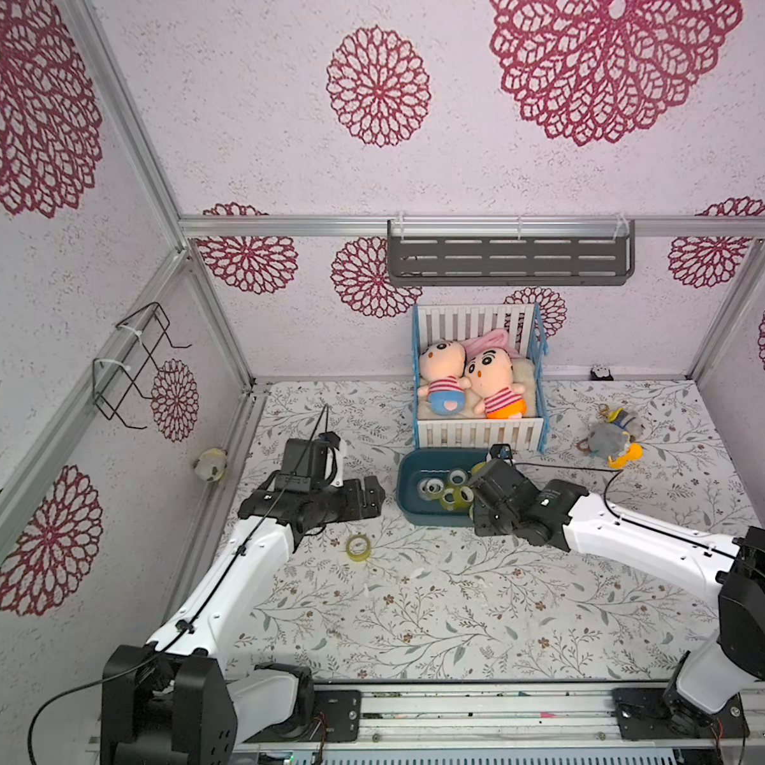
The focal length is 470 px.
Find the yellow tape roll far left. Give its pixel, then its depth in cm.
(358, 547), 94.5 cm
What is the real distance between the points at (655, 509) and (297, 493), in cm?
74.0
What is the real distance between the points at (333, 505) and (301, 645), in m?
0.299
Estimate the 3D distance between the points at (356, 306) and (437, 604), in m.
0.687
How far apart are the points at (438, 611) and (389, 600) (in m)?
0.094
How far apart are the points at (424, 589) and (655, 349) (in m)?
0.840
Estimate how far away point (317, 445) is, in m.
0.671
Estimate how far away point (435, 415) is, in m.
1.081
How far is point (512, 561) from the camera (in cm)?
92.9
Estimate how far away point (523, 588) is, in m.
0.893
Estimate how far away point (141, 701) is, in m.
0.437
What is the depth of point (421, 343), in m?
1.183
